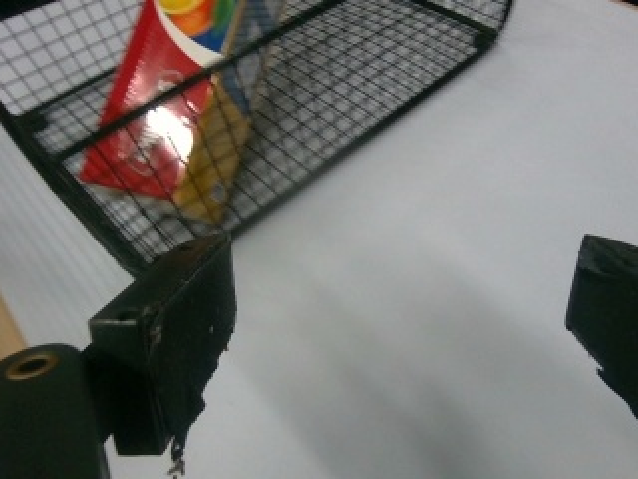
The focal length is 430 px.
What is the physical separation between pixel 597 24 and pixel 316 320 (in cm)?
34.9

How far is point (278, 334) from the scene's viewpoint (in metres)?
0.22

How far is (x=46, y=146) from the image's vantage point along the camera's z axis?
1.049 feet

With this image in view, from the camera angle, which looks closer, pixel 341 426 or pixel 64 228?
pixel 341 426

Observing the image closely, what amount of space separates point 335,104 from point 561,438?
0.811 feet

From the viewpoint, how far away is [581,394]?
188mm

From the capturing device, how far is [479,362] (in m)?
0.20

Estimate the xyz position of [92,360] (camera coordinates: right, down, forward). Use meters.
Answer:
(-0.033, 0.018, 0.066)

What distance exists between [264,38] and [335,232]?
0.11 meters

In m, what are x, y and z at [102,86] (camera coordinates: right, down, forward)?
(-0.168, -0.119, 0.353)

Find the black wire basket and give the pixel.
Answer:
[266, 98]

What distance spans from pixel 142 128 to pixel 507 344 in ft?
0.68

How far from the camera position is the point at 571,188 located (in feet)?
0.83

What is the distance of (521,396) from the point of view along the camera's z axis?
191 millimetres

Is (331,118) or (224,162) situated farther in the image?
(331,118)

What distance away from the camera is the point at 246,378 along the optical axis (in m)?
0.21

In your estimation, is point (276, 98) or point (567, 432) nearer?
point (567, 432)

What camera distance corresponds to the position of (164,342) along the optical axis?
67mm
